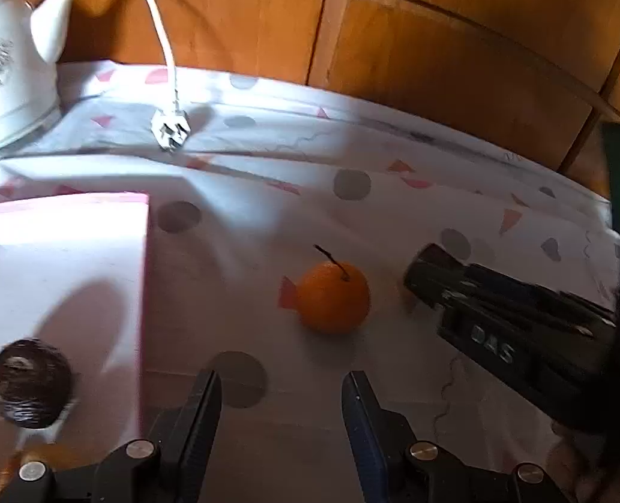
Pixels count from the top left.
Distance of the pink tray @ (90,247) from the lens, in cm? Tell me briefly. The pink tray @ (90,247) appears at a camera distance of 19.7 cm.
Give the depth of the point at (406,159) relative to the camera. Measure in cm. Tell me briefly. In this image, the depth of the point at (406,159) is roughly 37.2 cm.
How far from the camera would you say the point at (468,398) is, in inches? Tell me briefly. In this image, the depth of the point at (468,398) is roughly 7.6 in.
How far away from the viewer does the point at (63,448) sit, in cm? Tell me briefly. The depth of the point at (63,448) is 11.3 cm.
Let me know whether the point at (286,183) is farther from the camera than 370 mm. no
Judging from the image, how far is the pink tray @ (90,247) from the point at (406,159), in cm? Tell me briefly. The pink tray @ (90,247) and the point at (406,159) sit about 30.7 cm from each other.
